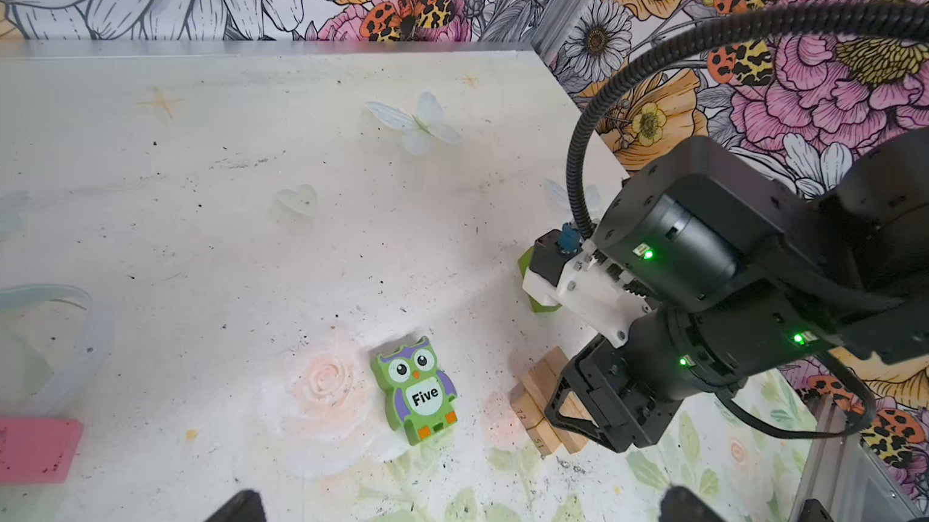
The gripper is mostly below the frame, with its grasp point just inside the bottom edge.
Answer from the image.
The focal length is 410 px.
### Report the distance the pink block seen at (34, 453) lies ahead of the fingertips along the gripper's heading. (in cm) Round it. Just the number.
9

### quick check: the pink block seen at (34, 453) left or right of the tool tip
left

